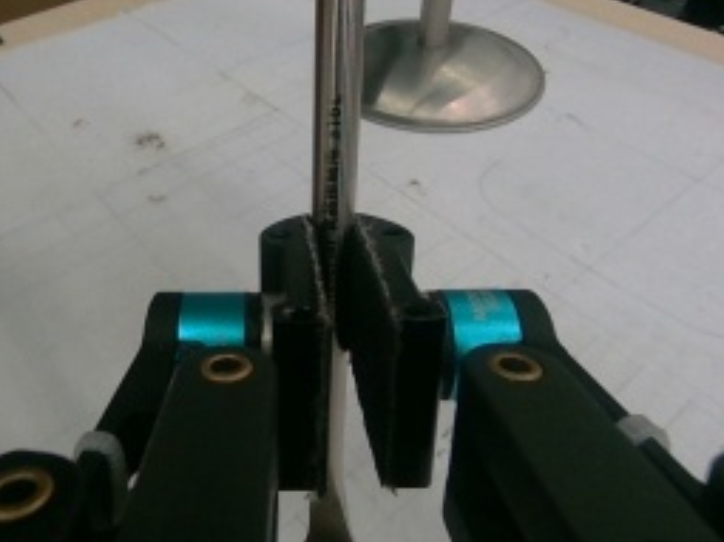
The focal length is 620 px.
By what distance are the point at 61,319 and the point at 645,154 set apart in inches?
12.56

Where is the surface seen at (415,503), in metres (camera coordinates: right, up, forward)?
(0.017, -0.078, 0.216)

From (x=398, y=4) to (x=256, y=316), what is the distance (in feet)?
1.540

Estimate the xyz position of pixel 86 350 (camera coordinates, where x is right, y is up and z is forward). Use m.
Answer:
(-0.115, -0.034, 0.246)

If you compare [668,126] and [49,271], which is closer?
[49,271]

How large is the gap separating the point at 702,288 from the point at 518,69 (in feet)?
0.617

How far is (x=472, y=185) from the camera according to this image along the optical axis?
0.337m

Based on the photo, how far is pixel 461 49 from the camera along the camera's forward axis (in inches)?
16.38

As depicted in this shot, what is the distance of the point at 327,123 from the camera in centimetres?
10.7

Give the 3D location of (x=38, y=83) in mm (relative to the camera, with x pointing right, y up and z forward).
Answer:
(-223, 130, 392)

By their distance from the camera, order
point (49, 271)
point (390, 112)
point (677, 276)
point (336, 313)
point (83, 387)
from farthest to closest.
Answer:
point (390, 112) > point (677, 276) > point (49, 271) > point (83, 387) > point (336, 313)

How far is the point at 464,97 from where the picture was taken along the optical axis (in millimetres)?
385

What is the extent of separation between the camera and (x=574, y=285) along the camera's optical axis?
0.292 meters

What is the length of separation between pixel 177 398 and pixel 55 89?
398 millimetres

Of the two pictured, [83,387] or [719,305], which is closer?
[83,387]

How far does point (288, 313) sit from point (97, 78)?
0.385 m

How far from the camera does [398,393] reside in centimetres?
8.3

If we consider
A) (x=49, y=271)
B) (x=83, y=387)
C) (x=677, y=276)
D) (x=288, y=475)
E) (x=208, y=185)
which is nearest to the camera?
(x=288, y=475)

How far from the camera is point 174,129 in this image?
36.2cm

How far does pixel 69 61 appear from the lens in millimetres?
415

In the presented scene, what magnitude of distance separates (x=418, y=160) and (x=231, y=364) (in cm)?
29.2

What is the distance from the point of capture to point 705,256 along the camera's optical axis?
0.310 meters

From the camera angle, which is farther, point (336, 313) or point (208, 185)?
point (208, 185)
